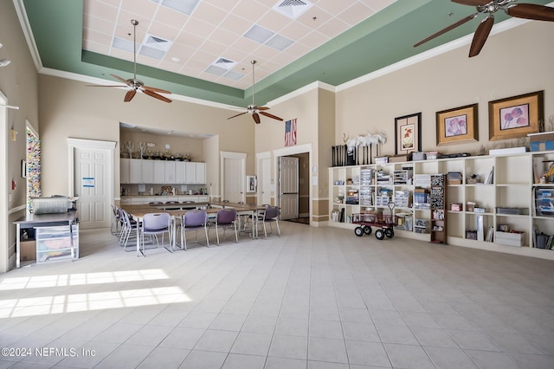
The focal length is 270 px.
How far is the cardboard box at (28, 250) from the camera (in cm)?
459.8
